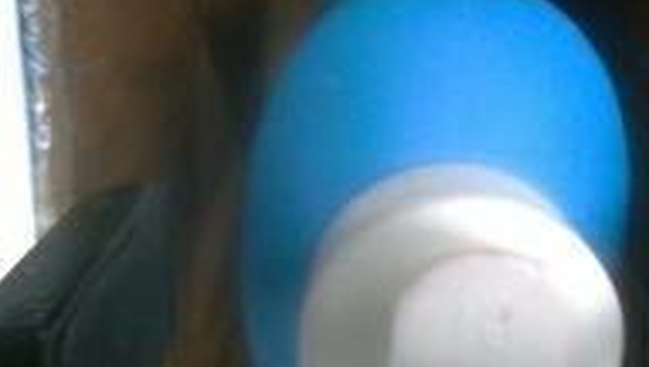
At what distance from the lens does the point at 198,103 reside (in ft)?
0.535

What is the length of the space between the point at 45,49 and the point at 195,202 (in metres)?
0.078

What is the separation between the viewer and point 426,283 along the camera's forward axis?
0.067m

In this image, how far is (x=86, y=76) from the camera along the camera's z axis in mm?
101

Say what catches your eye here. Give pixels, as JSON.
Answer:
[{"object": "unlabelled blue bottle", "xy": [433, 161]}]

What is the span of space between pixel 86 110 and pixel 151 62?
2.9 centimetres

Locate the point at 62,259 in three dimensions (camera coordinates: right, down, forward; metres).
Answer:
(-0.027, 0.008, 0.076)

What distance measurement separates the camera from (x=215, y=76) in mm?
178

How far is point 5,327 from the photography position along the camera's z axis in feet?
0.214

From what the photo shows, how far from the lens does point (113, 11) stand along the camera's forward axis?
0.360ft

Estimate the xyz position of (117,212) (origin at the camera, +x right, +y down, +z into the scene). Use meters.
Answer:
(-0.024, 0.003, 0.085)

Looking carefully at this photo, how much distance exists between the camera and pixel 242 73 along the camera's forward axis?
210mm

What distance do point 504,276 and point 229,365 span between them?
14.8 centimetres

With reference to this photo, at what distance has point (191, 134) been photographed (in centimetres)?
15.9

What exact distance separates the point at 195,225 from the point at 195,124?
0.92 inches
